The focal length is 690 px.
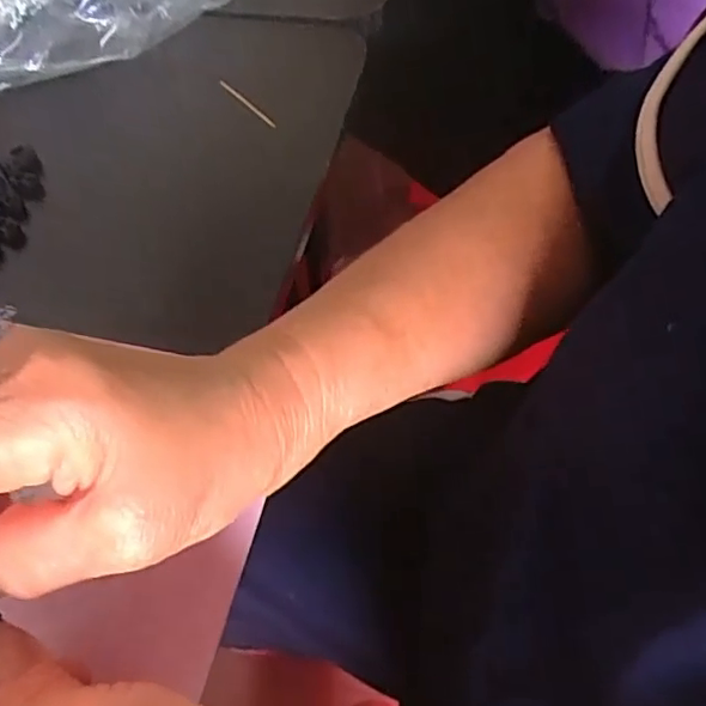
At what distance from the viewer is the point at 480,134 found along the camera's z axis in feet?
2.657

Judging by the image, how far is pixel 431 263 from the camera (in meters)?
0.286

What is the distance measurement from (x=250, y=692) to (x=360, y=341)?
1.908ft

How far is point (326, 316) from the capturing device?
24.9 centimetres

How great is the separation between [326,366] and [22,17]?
0.324 metres

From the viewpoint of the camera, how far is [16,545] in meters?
0.179

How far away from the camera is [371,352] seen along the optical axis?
25.0 cm

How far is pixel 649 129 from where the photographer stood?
0.881 ft

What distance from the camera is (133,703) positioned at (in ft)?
0.540

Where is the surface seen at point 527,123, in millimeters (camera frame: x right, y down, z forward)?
(197, -262, 800)

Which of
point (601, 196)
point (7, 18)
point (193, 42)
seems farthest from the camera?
point (193, 42)

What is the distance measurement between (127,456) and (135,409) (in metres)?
0.012

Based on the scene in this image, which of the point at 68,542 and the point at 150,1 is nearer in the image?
the point at 68,542

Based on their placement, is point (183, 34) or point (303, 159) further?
point (303, 159)

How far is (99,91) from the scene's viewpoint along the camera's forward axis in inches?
17.17

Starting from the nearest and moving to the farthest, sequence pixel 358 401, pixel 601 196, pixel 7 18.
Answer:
pixel 358 401
pixel 601 196
pixel 7 18

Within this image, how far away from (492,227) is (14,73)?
0.319 meters

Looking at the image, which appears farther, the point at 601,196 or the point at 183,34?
the point at 183,34

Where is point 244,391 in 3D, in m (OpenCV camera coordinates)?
(-0.033, 0.012, 0.210)

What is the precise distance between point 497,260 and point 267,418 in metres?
0.131

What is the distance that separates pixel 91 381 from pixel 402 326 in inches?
4.94

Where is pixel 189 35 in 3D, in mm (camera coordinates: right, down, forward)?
(-106, -207, 440)

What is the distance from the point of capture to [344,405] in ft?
0.783
